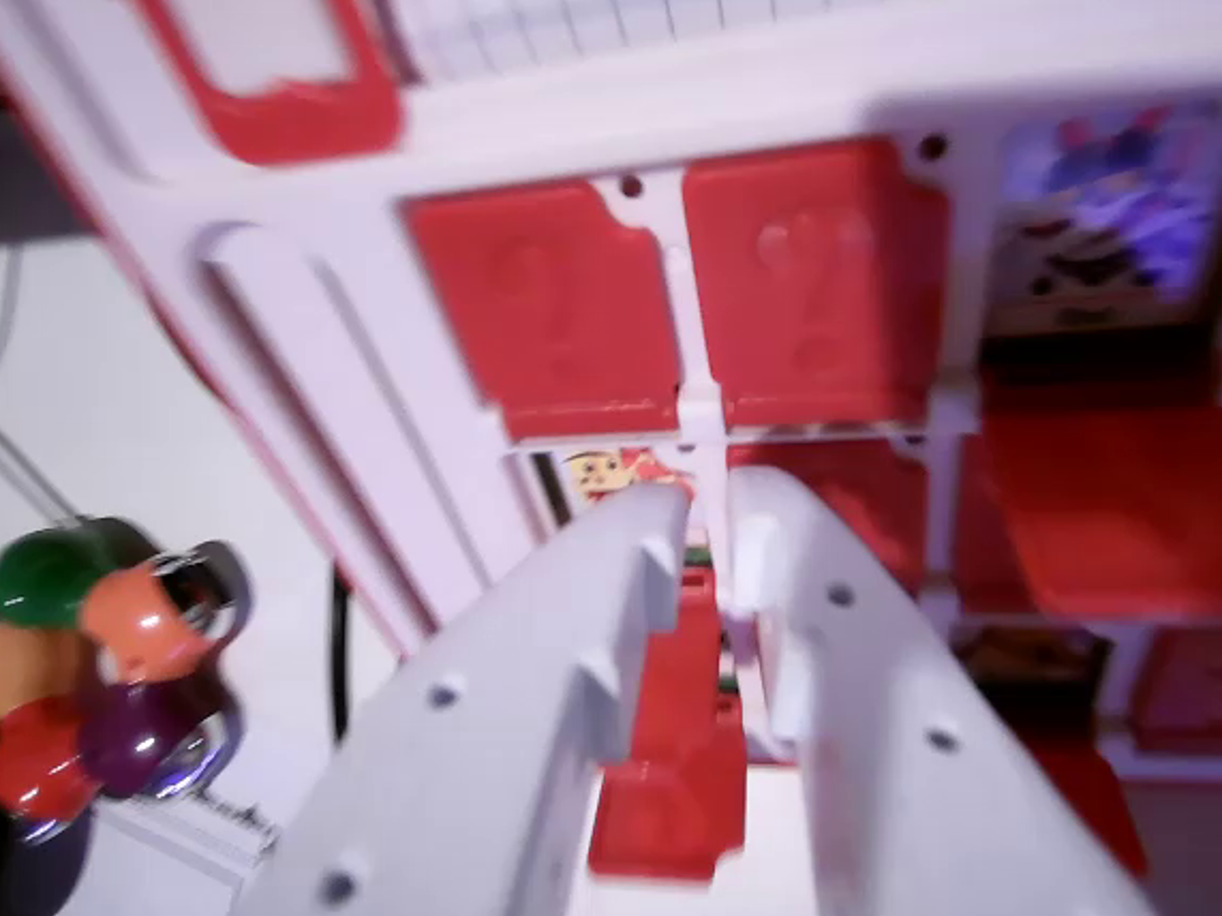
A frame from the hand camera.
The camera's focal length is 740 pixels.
Could you tell me whether the red flap board @ (818,247) would fit into a gap 1 centimeter wide?
No.

